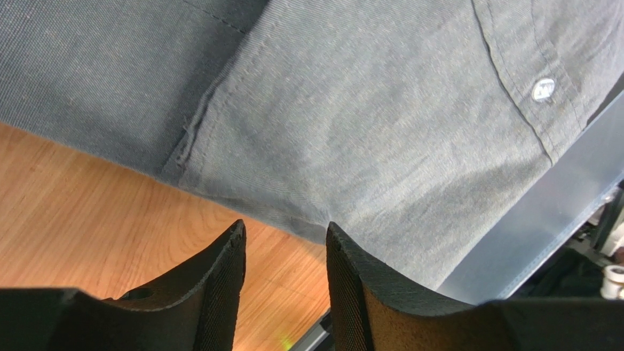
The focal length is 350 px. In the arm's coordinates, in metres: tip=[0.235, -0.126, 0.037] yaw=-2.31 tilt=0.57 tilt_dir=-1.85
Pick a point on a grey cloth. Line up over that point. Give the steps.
Grey cloth: at (369, 126)
Going straight down, the gripper lands at: (268, 209)
Gap right in the picture ≈ 0.043 m
Gap up in the picture ≈ 0.038 m
Picture right, in the arm's axes = (cos(yaw), sin(yaw)) = (cos(-2.31), sin(-2.31)) = (-0.674, -0.739)
Picture up, in the arm's axes = (-sin(yaw), cos(yaw)) = (0.739, -0.674)
Move = gap right * picture right + gap up * picture up = 0.043 * (-0.674, -0.739) + 0.038 * (0.739, -0.674) = (-0.001, -0.057) m
New position = tip + move = (0.235, -0.126) + (-0.001, -0.057) = (0.234, -0.183) m
Distance to move = sqrt((-0.001)^2 + (-0.057)^2) = 0.057 m
Lined up already (within 0.02 m)? 0.057 >= 0.02, so no
